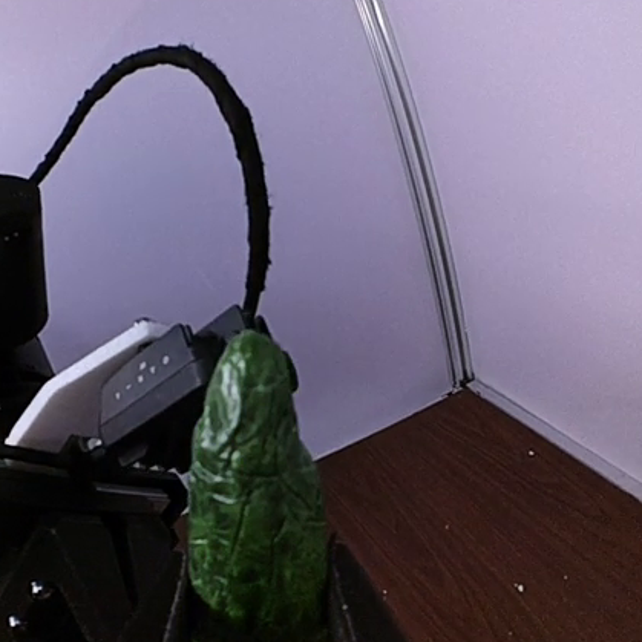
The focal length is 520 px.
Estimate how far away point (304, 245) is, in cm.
72.8
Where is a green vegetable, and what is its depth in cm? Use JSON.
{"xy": [259, 533], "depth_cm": 6.8}
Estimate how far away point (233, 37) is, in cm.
64.2
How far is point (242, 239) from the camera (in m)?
0.703
